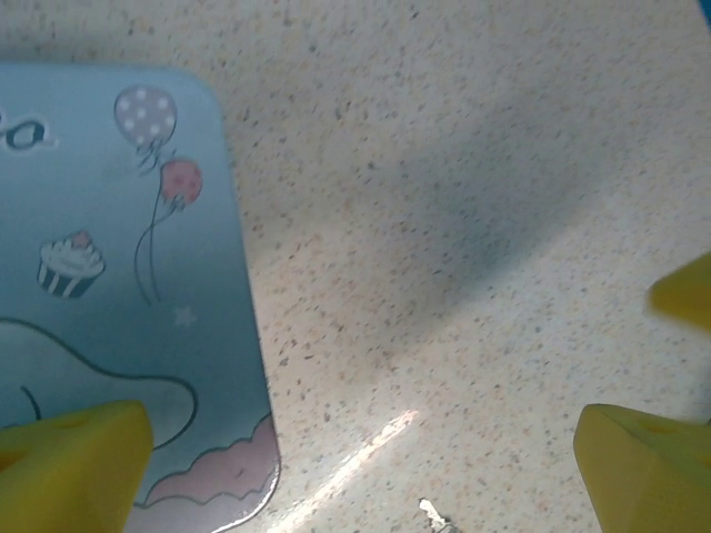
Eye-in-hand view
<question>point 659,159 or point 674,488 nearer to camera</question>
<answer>point 674,488</answer>
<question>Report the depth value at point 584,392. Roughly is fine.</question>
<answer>approximately 278 millimeters</answer>
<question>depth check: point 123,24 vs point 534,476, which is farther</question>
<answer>point 534,476</answer>
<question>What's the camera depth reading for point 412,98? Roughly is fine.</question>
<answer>approximately 247 millimeters</answer>
